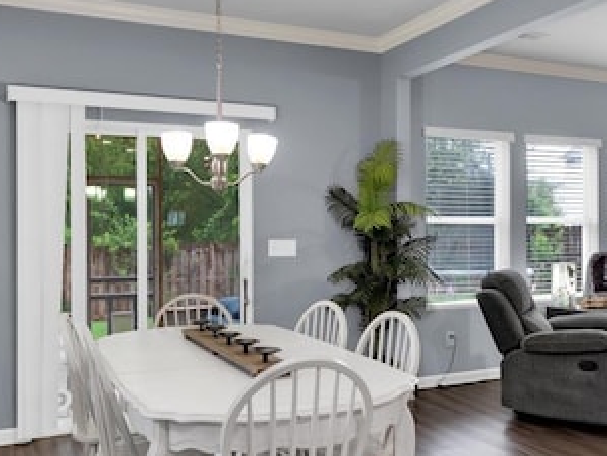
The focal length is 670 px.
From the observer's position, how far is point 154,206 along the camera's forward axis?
4.72m

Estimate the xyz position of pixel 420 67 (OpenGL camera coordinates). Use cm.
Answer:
(88, 121, -507)

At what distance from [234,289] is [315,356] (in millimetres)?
2091

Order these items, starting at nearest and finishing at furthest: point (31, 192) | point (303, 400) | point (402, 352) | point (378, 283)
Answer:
point (303, 400)
point (402, 352)
point (31, 192)
point (378, 283)

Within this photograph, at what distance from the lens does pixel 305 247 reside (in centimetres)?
524

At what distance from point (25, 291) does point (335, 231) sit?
2351 mm

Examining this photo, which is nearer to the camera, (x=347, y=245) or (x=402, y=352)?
(x=402, y=352)

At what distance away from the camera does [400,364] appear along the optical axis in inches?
126

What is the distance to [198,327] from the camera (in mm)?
3575

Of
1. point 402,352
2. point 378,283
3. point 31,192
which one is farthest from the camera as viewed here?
point 378,283

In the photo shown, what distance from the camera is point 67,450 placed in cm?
408

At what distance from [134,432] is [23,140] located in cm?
225

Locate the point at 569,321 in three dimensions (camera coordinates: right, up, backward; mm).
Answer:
(2053, -726, -5208)

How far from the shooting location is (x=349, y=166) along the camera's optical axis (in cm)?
544

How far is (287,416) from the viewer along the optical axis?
206 cm

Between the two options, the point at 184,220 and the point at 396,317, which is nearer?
the point at 396,317

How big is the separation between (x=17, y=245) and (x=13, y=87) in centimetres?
99

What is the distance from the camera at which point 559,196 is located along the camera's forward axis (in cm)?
660

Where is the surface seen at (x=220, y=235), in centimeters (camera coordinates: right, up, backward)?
(-62, -5, -495)

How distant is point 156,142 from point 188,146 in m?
1.80

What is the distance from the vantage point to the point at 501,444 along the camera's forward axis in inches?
164

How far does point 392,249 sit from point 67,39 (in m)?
2.74

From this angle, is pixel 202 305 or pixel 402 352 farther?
pixel 202 305
